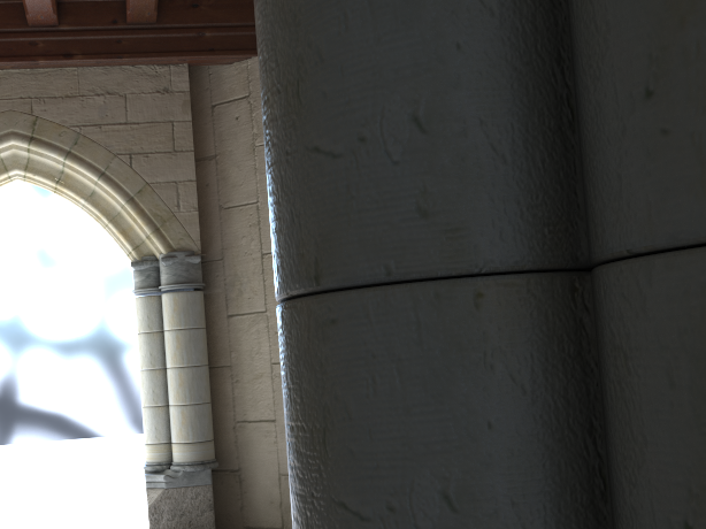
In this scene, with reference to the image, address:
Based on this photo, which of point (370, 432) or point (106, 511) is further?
point (106, 511)

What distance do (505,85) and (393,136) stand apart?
74 millimetres

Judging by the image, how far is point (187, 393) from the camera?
6.11m

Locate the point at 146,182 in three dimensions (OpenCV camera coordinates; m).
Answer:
(-1.27, -0.51, 6.23)

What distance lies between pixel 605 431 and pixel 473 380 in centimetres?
9

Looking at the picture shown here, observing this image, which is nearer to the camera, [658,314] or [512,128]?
[658,314]

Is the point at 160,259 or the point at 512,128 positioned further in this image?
the point at 160,259

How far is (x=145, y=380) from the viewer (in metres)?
6.27

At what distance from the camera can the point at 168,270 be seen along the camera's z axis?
244 inches

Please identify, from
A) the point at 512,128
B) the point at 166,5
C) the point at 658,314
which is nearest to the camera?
the point at 658,314

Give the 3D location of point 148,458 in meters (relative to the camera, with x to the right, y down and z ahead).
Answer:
(-1.27, 1.21, 6.23)

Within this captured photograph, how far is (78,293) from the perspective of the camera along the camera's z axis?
7.88m

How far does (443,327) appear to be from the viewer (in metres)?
0.63

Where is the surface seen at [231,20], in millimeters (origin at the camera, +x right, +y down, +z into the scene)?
(-750, -1500, 6324)

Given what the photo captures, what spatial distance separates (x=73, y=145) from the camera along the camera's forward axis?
616 cm

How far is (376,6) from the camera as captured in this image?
652mm

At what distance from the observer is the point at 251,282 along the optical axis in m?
6.32

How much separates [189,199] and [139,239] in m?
0.41

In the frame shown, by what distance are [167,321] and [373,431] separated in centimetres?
568

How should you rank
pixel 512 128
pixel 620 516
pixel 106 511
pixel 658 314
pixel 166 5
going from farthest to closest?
pixel 106 511
pixel 166 5
pixel 512 128
pixel 620 516
pixel 658 314

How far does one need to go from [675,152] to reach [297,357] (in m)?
0.27

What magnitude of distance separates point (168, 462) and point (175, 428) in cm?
25

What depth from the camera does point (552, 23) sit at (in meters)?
0.66
